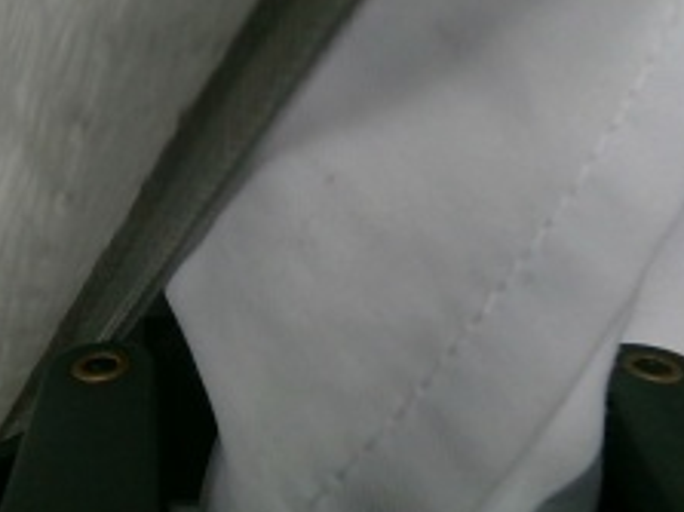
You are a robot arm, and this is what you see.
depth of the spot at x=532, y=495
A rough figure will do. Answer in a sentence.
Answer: In this image, the depth of the spot at x=532, y=495 is roughly 6 cm.
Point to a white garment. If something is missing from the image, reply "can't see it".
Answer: x=504, y=249
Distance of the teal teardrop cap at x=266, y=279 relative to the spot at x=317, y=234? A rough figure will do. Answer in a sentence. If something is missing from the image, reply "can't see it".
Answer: can't see it
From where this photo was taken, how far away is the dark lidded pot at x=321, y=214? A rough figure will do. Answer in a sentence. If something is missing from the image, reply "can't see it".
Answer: can't see it
